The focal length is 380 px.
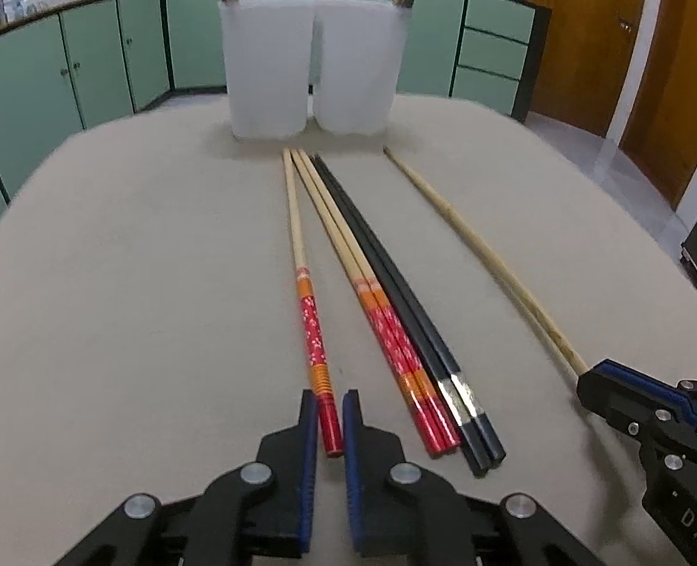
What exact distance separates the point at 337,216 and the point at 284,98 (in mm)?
132

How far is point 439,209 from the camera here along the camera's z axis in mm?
235

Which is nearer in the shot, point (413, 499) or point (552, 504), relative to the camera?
point (413, 499)

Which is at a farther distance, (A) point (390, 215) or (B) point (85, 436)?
(A) point (390, 215)

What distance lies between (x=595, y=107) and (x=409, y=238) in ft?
9.76

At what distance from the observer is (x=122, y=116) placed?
1.51 m

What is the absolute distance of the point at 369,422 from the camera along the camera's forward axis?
0.13 metres

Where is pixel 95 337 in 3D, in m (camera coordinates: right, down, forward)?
(-0.120, 0.024, 0.147)

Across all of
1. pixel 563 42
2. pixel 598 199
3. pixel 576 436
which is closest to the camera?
pixel 576 436

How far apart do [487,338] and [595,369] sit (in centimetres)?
5.4

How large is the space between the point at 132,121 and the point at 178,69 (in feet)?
6.74

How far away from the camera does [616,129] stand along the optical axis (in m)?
2.16

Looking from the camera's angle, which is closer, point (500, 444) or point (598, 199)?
point (500, 444)

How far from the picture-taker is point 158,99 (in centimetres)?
182.6

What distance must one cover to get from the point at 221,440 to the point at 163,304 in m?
0.08

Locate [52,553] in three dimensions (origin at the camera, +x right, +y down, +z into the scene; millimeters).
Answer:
(-109, 97, 76)

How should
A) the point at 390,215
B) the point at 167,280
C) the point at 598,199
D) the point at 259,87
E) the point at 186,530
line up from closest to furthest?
the point at 186,530
the point at 167,280
the point at 390,215
the point at 259,87
the point at 598,199

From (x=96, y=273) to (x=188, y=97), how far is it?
224.6cm

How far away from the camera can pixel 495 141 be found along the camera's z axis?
341mm

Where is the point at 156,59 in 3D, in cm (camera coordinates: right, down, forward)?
(-108.0, -132.6, 168.1)

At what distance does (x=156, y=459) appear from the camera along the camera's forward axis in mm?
113

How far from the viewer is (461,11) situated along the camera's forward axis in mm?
1491

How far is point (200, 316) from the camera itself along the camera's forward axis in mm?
162
